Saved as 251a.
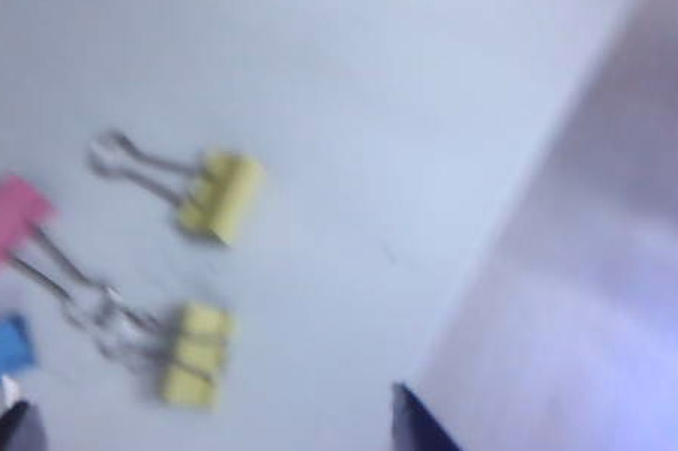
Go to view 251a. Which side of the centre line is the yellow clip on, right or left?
Left.
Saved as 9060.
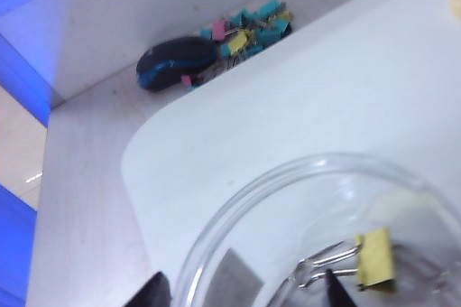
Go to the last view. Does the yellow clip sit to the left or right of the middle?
Right.
